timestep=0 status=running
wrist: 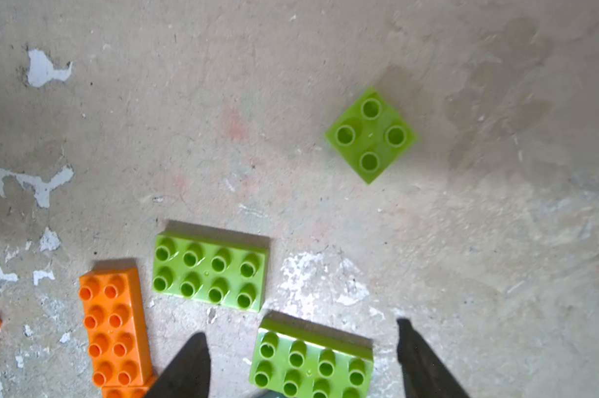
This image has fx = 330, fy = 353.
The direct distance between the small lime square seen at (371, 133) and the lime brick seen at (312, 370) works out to 12 cm.
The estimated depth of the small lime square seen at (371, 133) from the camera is 16 cm.
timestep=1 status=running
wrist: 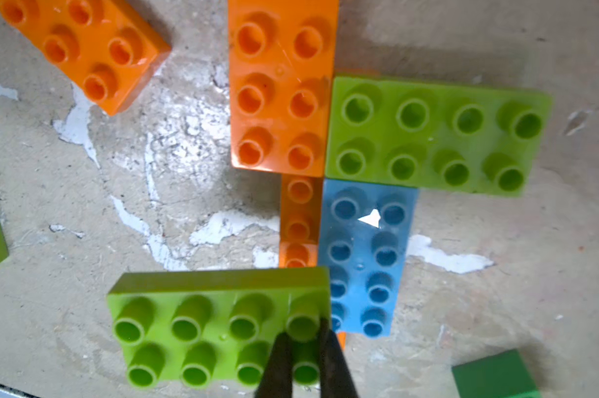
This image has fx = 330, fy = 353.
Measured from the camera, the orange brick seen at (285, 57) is 10 cm away.
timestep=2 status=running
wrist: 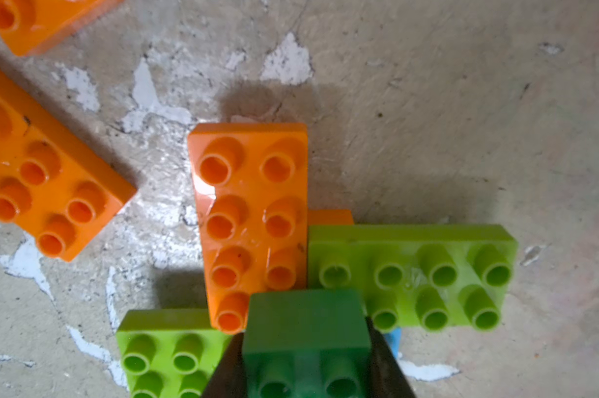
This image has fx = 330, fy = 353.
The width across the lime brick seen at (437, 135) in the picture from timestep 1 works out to 3 cm.
